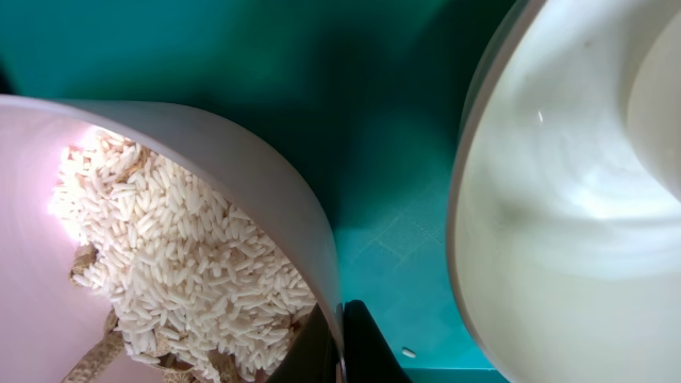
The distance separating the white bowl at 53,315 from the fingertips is 9.8 centimeters.
